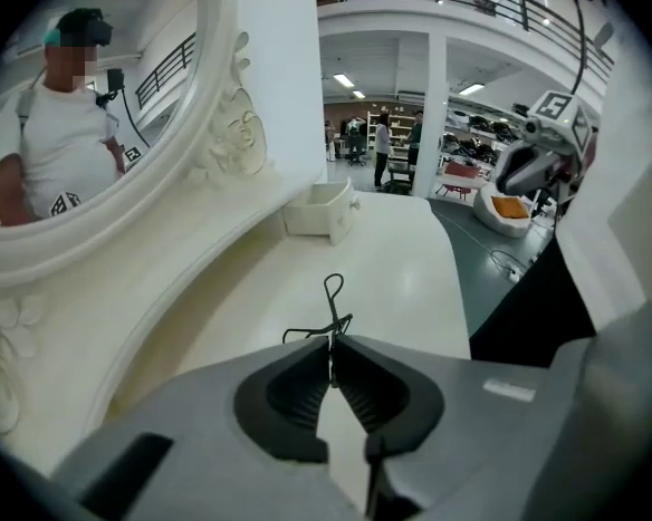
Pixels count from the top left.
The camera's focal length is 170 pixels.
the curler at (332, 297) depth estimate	8.7in
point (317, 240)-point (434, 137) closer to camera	point (317, 240)
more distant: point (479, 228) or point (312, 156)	point (479, 228)
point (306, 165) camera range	24.8in
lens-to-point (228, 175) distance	10.6in
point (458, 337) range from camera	6.6in
